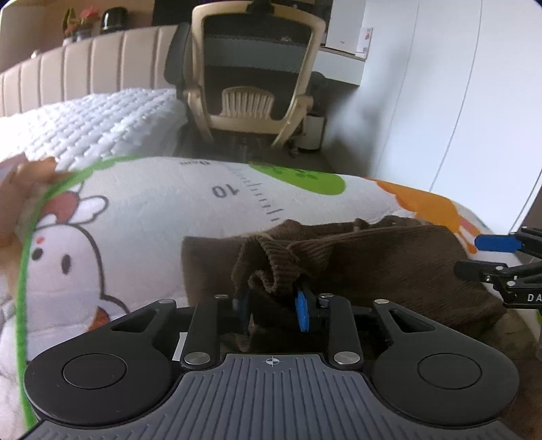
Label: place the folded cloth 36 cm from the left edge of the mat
Find the depth of the white cartoon-print mat near [163, 217]. I need it in cm.
=> 24.7 centimeters
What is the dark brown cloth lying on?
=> The dark brown cloth is lying on a white mat with colourful cartoon prints.
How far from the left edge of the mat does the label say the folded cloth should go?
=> 36 cm
From the camera's point of view, is the beige office chair near [251, 85] more than 66 centimeters away?
=> yes
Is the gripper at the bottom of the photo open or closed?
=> Mostly closed
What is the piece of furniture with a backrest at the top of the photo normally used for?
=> Sitting on
